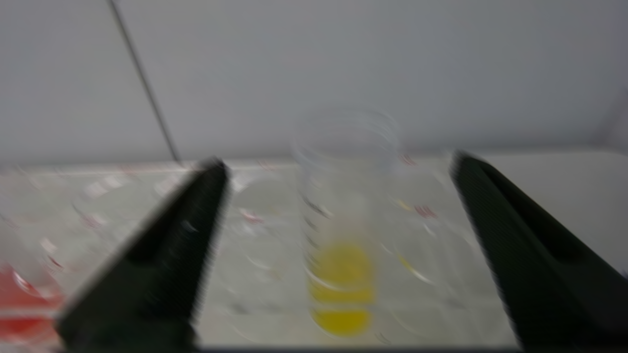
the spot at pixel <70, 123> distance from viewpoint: 0.275 meters
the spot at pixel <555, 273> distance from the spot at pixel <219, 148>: 0.268 meters
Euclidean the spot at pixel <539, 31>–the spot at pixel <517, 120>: 0.075 meters
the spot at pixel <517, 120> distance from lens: 0.282 meters
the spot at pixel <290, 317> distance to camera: 0.163 meters
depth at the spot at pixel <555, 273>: 0.073 meters
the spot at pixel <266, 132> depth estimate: 0.284 meters
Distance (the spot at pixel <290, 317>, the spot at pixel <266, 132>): 0.168 meters
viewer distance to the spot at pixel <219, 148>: 0.293 meters
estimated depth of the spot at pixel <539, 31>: 0.236 meters
